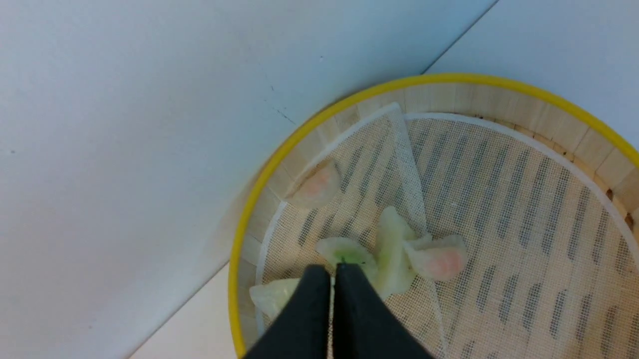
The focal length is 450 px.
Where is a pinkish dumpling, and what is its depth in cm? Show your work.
Pixel: (438, 257)
Opposite edges: (433, 241), (444, 280)
Apparent span = √((444 − 433)² + (280 − 241)²) = 41 px
Physical span ≈ 2.6 cm
Depth = focal length × physical span ÷ apparent span = 450 × 2.6 ÷ 41 = 28.5 cm
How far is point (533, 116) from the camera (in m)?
0.310
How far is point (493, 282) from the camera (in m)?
0.289
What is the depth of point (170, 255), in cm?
29.4
